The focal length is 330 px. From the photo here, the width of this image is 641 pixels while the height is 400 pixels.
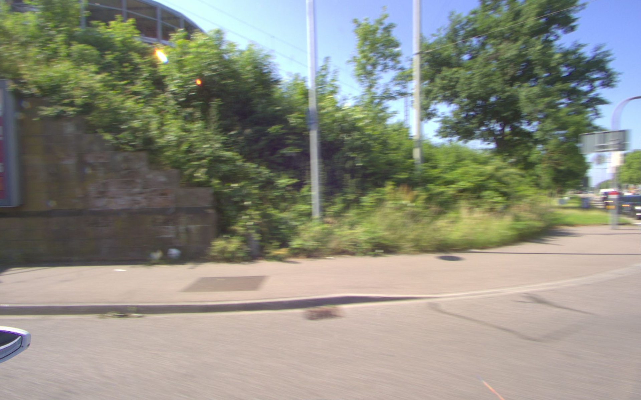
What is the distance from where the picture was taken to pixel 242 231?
7542 millimetres

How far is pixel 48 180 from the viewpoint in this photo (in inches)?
309

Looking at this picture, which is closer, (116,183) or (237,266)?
(237,266)

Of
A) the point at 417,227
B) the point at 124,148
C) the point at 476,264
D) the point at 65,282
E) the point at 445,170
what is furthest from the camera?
the point at 445,170

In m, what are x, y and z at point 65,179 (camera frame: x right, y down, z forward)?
(-6.11, -0.62, 7.84)

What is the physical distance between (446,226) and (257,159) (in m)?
6.07

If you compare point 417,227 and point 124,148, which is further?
point 417,227

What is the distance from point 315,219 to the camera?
8.17 m

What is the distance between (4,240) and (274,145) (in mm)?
7168

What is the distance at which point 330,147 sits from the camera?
10917mm

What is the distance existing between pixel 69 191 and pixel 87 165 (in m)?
0.75

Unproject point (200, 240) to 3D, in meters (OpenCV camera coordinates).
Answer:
(-2.81, 0.78, 7.68)

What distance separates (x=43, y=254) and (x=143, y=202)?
2657 mm

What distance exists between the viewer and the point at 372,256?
761cm

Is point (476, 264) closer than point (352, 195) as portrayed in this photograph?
Yes

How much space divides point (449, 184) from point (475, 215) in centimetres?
177

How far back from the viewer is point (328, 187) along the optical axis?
9.73 m

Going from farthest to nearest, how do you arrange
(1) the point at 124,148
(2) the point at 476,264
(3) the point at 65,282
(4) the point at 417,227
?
(4) the point at 417,227
(1) the point at 124,148
(2) the point at 476,264
(3) the point at 65,282

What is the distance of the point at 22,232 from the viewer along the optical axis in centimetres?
786

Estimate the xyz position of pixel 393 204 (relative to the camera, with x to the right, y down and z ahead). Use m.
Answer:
(2.07, -0.04, 9.36)

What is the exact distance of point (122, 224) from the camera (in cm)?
776

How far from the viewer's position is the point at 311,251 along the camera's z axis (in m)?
7.62

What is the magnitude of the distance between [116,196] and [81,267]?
1.70 m
